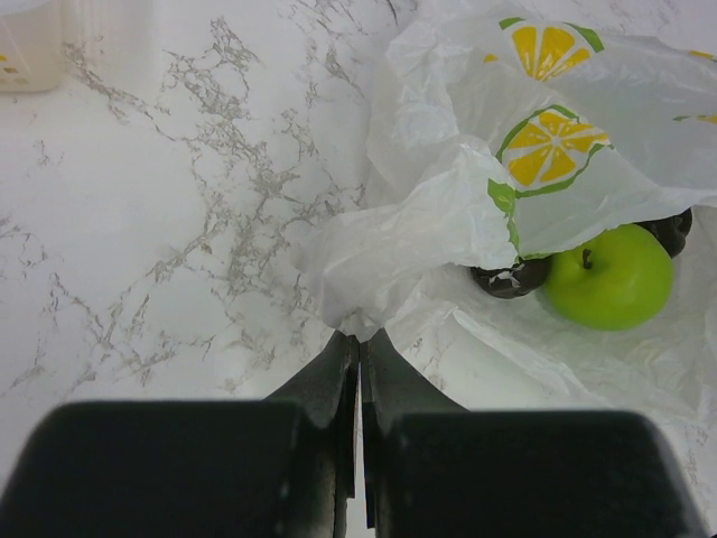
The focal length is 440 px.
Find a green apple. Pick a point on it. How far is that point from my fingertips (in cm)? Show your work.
Where the fingertips would meet: pixel (359, 325), depth ≈ 14.9 cm
Green apple: pixel (608, 285), depth ≈ 28.3 cm
Forward = object depth - fingertip depth = 28.3 - 14.9 = 13.4 cm
Right of the fingertips ≈ 16.0 cm
Down from the fingertips ≈ -0.9 cm
Distance = √(forward² + right² + down²) = √(13.4² + 16.0² + (-0.9)²) = 20.9 cm
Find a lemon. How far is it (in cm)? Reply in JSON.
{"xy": [549, 148], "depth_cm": 22.4}
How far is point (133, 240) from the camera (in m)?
0.276
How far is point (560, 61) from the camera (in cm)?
29.6
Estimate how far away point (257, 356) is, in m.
0.274
